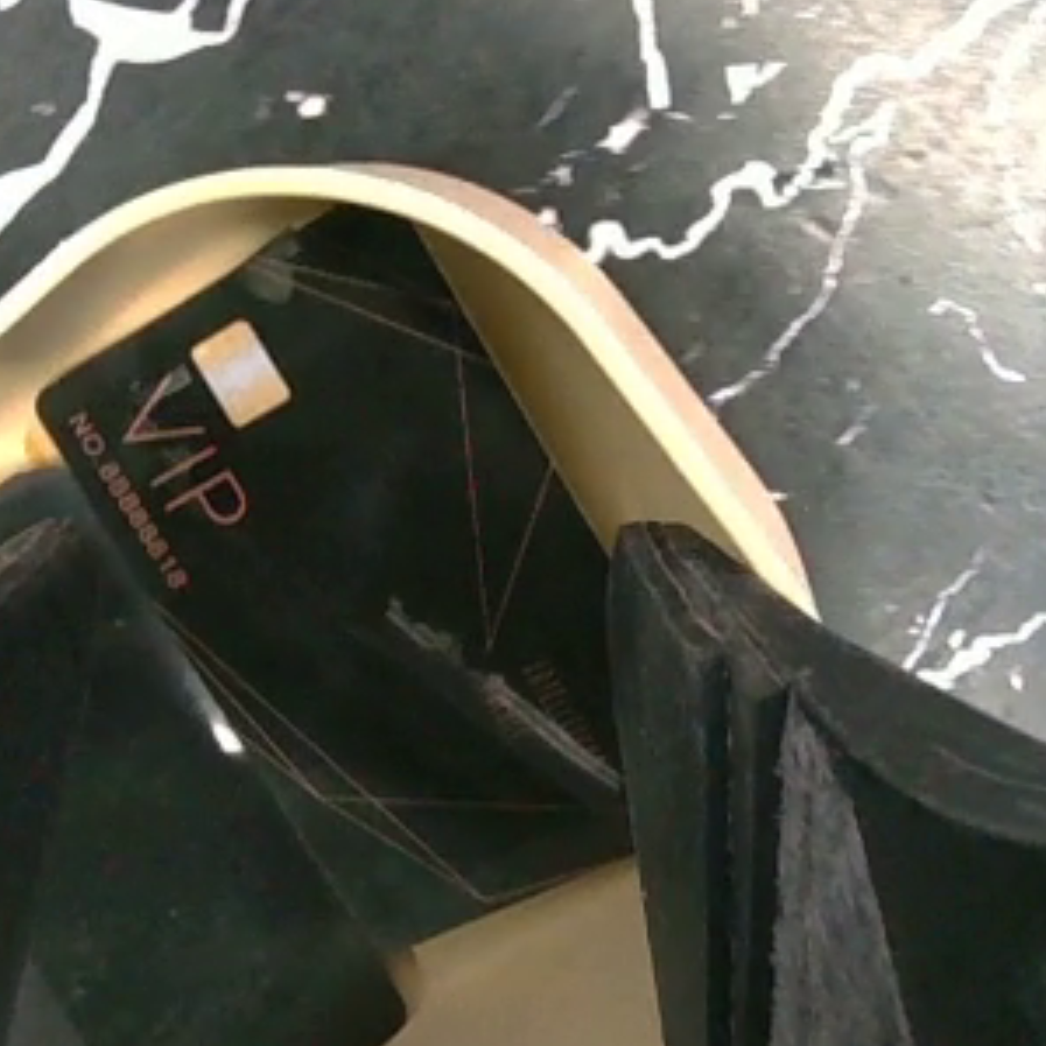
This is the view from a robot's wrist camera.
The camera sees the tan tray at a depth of 0.162 m.
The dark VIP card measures 0.051 m across.
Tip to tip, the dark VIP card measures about 0.084 m.
